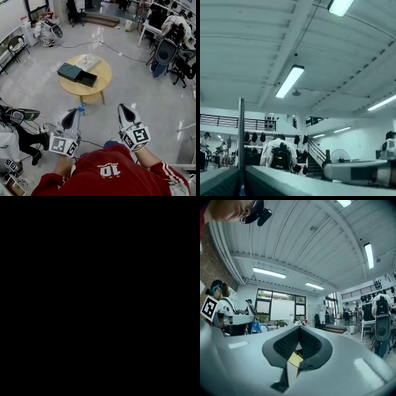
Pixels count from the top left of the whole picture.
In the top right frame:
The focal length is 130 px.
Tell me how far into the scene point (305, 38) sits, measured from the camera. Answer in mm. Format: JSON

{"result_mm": 2005}

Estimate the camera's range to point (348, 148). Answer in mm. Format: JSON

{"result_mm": 6017}

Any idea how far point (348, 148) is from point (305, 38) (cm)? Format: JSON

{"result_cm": 543.8}

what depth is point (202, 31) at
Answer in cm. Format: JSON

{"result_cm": 144.3}

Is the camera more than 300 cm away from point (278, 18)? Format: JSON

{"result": false}

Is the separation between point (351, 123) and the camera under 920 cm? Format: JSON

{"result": true}

